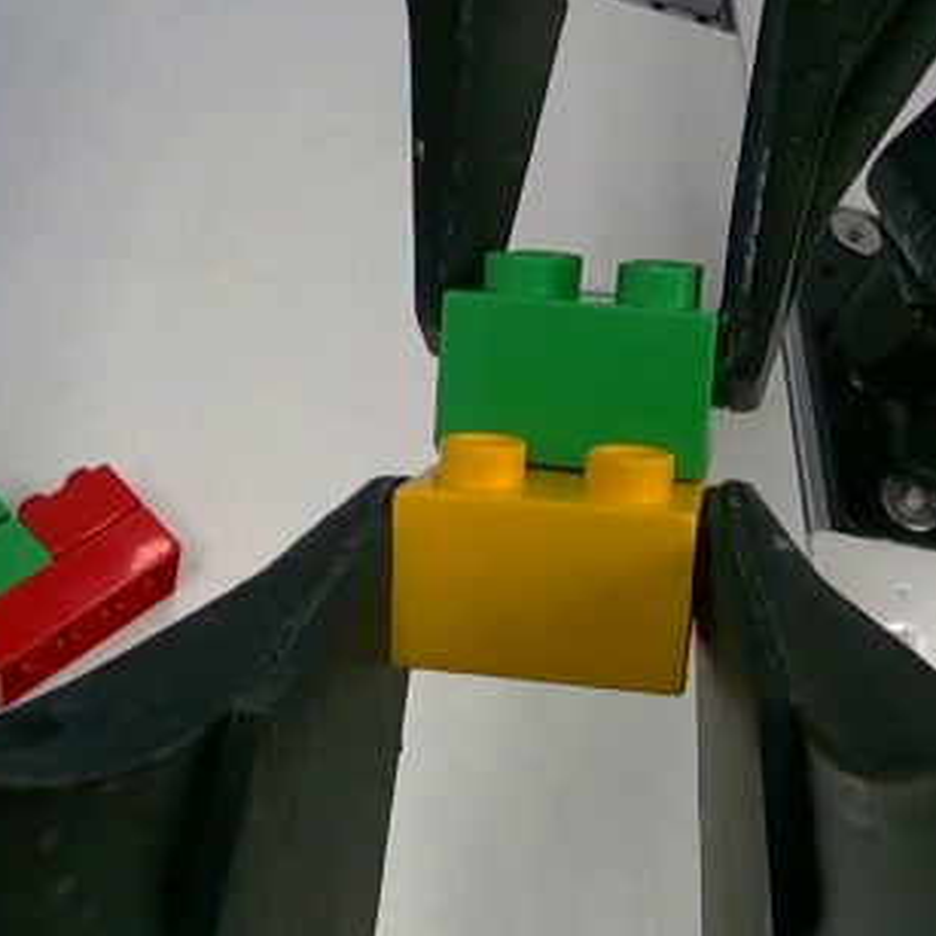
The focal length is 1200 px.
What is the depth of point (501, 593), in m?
0.12
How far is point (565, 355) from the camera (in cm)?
13.2
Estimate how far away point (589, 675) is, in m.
0.12
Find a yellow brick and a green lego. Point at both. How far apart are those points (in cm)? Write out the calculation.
Yellow brick: pixel (528, 571), depth: about 12.1 cm
Green lego: pixel (556, 370), depth: about 13.3 cm
Difference in the image plane: about 2.1 cm
Depth difference = 13.3 - 12.1 = 1.2 cm
Distance = sqrt(difference in the image plane^2 + depth difference^2) = sqrt(2.1^2 + 1.2^2) = 2.4 cm
